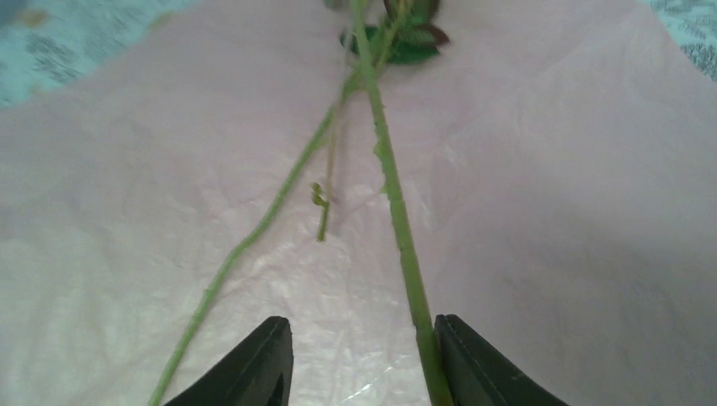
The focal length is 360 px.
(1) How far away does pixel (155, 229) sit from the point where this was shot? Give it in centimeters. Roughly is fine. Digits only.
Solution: 26
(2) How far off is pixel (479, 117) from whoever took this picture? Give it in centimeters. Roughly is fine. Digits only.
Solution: 23
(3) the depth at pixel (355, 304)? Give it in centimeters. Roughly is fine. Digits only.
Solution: 21
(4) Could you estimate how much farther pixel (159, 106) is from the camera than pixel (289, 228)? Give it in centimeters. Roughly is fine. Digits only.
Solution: 7
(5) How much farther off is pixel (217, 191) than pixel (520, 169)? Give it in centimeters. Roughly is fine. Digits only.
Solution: 4
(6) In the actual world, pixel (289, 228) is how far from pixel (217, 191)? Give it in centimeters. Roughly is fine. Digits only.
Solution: 7
